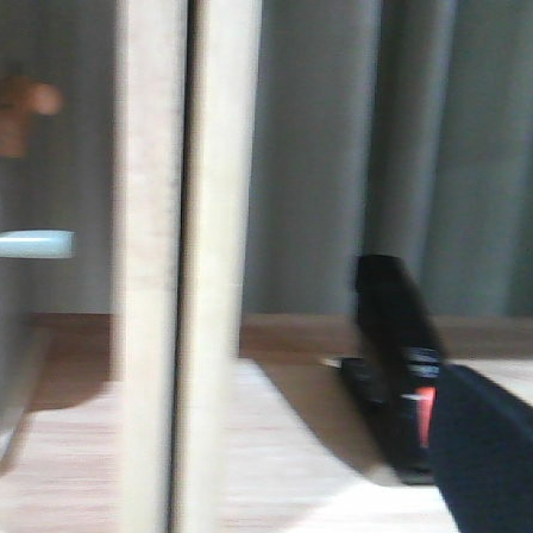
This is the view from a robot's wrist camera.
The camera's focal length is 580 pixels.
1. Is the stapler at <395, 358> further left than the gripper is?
no
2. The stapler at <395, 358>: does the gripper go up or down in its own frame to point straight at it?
down
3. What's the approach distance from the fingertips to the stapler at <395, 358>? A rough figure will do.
approximately 0.18 meters
